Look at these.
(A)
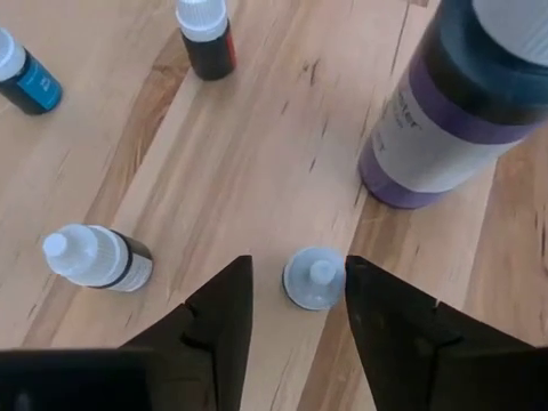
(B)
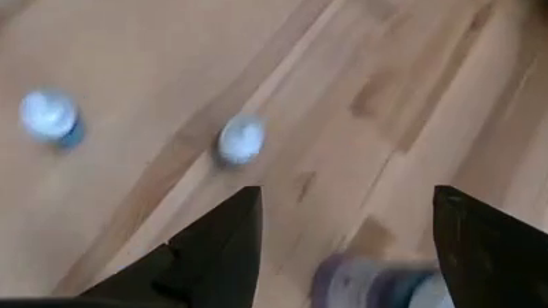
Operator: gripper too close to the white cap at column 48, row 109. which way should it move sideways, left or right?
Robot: Right.
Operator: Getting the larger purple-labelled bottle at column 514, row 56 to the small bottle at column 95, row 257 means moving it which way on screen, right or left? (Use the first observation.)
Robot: Left.
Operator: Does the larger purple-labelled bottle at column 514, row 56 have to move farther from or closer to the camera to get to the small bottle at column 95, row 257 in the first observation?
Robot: Farther.
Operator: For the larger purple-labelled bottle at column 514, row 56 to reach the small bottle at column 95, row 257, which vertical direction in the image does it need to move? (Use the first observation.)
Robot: Down.
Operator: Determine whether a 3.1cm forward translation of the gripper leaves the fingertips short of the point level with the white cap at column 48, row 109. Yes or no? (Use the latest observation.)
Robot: Yes.
